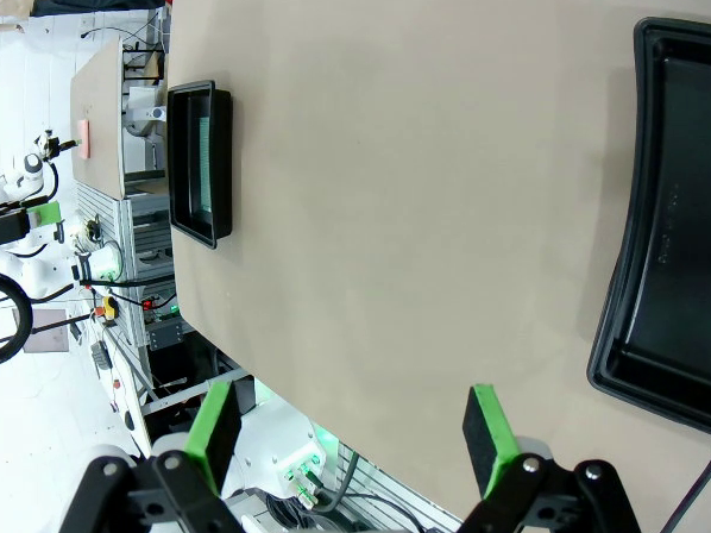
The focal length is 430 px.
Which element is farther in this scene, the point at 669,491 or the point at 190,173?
the point at 190,173

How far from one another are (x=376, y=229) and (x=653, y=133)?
207mm

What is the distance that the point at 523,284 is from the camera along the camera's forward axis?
0.809 ft

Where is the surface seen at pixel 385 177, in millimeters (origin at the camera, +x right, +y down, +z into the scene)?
(22, -64, 306)

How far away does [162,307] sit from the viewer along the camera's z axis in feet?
5.878

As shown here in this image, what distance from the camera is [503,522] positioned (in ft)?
0.238

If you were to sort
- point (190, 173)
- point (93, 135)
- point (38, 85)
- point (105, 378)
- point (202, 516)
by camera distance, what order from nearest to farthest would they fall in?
point (202, 516), point (190, 173), point (93, 135), point (105, 378), point (38, 85)

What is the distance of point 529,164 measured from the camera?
0.752ft

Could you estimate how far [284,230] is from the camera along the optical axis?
1.327ft

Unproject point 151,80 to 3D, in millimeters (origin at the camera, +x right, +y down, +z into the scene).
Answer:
(-1232, -1134, 2233)

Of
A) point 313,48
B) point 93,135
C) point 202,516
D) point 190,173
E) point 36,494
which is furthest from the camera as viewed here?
point 36,494

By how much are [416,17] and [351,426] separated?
35.3 cm

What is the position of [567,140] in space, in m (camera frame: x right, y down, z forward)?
(0.117, -0.069, 0.210)

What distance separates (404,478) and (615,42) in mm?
370

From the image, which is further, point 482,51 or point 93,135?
point 93,135

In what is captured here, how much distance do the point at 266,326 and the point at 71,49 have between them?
3.055 metres

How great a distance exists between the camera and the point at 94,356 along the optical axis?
1.950 m

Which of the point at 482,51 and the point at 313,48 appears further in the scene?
the point at 313,48

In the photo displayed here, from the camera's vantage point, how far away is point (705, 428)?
14.9 centimetres

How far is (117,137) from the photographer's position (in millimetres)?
1276

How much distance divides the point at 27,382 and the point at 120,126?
7.801ft

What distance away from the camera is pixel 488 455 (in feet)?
0.345

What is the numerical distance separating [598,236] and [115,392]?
2143 mm
